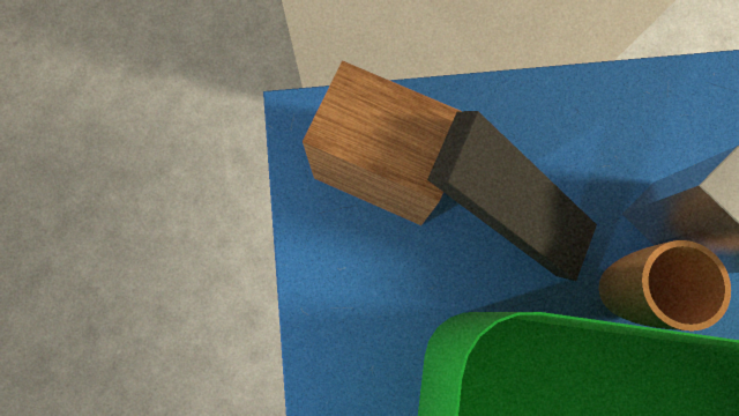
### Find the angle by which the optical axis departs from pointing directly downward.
11 degrees

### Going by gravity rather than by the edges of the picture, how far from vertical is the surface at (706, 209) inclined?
0 degrees

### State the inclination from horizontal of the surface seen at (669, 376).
0 degrees

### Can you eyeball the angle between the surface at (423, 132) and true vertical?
90 degrees

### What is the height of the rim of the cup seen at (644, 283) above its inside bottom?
8.8 cm

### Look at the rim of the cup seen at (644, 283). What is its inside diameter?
5.7 cm

